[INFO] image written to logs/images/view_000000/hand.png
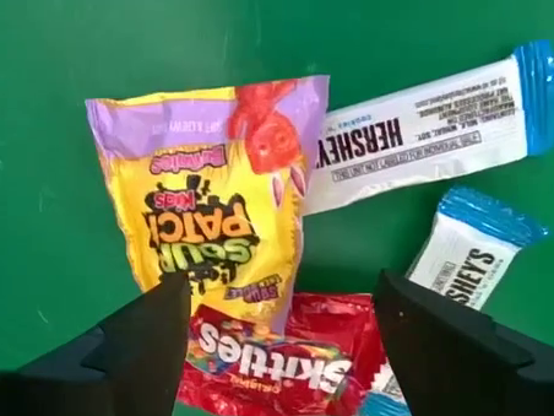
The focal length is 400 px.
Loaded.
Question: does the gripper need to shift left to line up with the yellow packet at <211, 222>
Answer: yes

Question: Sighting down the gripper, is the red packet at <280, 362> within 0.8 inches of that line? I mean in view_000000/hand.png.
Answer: no

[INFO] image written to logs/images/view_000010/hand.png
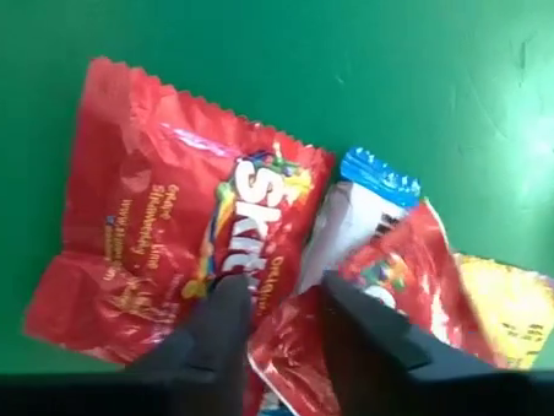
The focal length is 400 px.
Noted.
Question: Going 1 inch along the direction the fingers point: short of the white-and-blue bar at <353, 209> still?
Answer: no

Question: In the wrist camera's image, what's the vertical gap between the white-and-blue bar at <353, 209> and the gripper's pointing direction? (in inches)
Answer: up: 0.7 inches

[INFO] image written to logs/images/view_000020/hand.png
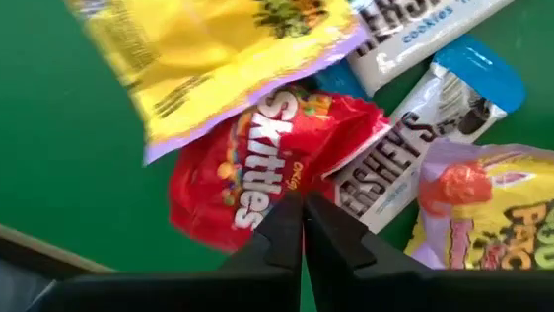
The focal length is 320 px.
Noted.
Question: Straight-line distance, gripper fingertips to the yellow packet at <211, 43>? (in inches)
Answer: roughly 2.4 inches

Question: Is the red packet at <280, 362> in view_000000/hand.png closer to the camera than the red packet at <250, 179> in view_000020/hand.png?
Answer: no

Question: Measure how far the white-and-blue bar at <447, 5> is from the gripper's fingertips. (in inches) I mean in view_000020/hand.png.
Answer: roughly 3.0 inches

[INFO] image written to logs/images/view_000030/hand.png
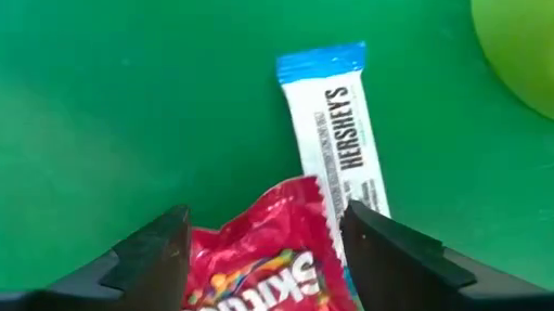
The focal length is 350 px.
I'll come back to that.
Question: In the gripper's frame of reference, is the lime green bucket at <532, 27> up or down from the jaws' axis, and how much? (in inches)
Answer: up: 2.2 inches

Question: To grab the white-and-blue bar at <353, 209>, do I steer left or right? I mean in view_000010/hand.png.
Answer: right

